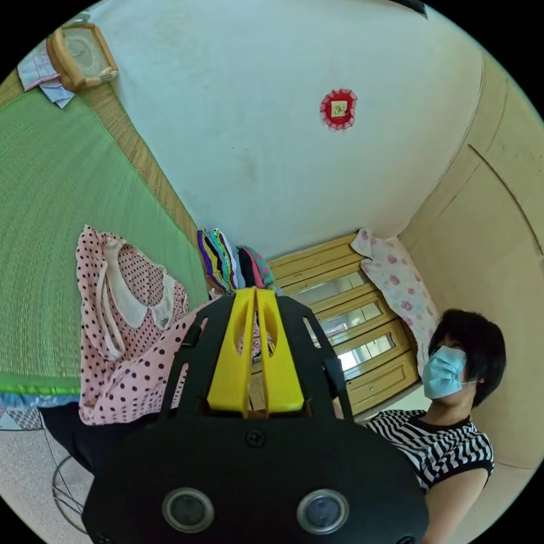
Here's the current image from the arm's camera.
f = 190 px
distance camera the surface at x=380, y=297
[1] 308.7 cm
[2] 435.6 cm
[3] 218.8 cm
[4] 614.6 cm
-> [3]
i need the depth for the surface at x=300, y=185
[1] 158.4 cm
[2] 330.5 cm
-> [1]
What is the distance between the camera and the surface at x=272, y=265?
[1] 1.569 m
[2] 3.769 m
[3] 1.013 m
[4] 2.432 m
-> [4]
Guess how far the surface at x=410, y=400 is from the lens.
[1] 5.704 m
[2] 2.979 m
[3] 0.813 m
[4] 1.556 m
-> [4]
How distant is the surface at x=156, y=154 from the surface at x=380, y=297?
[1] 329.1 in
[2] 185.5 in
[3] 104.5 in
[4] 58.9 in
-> [3]
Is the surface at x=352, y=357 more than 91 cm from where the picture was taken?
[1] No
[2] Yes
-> [2]
